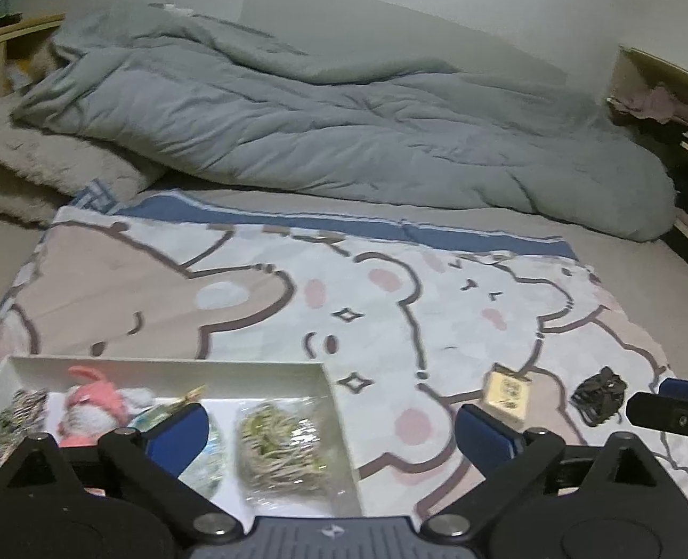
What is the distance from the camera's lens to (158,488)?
0.214 ft

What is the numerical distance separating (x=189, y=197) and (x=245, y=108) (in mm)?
228

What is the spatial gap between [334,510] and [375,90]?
3.112ft

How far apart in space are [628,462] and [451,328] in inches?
17.10

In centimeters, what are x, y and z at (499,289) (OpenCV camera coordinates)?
(24.4, 1.3, 59.3)

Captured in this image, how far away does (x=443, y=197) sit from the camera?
802 millimetres

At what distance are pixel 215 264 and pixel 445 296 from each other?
31.7 cm

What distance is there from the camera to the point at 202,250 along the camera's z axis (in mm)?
511

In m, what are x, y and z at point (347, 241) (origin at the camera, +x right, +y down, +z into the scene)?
(0.005, -0.055, 0.580)

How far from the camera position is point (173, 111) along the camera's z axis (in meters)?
0.578

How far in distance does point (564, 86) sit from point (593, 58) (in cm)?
31.4

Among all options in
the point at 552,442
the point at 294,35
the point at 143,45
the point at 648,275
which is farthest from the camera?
the point at 294,35

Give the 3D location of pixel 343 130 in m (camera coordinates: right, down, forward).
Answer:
(0.000, -0.297, 0.758)

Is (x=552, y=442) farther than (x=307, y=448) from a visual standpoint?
No

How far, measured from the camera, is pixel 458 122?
89.2cm

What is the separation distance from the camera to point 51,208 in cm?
50.2

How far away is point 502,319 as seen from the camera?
54.0cm

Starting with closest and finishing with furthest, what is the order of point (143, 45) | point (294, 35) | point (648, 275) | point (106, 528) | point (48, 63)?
point (106, 528) < point (48, 63) < point (143, 45) < point (648, 275) < point (294, 35)

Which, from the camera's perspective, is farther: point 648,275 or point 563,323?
point 648,275

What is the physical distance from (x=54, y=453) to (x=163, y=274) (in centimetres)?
43.2

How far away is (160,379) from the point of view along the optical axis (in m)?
0.323

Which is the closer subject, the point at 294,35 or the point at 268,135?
the point at 268,135

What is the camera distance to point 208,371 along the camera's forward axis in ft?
1.094
